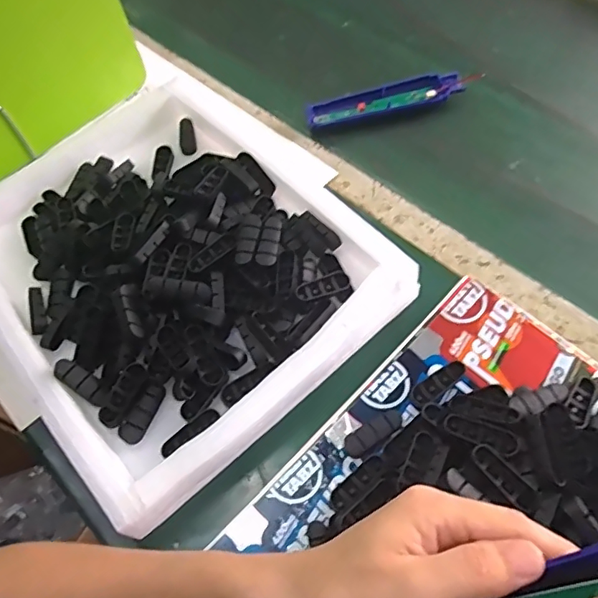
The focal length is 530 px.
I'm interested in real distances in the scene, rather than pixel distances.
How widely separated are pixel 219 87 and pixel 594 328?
0.498 m

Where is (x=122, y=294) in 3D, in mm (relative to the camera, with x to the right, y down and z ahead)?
(-138, -4, 415)

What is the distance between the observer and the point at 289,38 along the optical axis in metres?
0.693

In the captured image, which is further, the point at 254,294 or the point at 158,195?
the point at 158,195

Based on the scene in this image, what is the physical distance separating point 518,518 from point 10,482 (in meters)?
0.970

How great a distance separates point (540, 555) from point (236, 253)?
298 mm

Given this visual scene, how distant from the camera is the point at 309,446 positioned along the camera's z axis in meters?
0.394

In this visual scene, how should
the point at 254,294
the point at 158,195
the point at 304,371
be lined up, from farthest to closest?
the point at 158,195 → the point at 254,294 → the point at 304,371

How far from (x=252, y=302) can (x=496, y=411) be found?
7.85 inches

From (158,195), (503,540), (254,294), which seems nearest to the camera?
(503,540)

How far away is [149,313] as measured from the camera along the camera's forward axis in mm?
423

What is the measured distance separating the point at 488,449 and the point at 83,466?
277 mm

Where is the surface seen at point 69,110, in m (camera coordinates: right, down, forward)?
(-0.268, -0.220, 0.617)

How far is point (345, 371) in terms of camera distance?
431mm

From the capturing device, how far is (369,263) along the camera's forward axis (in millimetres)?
429

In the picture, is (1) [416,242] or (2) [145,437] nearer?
(2) [145,437]

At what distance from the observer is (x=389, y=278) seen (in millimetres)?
414

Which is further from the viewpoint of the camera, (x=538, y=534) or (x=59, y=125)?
(x=59, y=125)

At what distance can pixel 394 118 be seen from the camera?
1.854ft

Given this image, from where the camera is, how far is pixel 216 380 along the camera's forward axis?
39.8cm

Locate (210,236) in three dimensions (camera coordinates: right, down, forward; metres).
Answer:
(-0.076, -0.053, 0.450)

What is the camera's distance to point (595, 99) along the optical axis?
22.33 inches

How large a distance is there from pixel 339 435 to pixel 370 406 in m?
0.032
